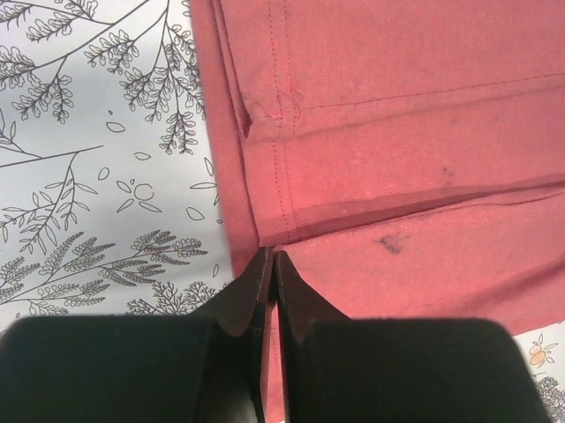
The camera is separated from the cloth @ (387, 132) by 16.1 cm.
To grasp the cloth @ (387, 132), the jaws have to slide right.
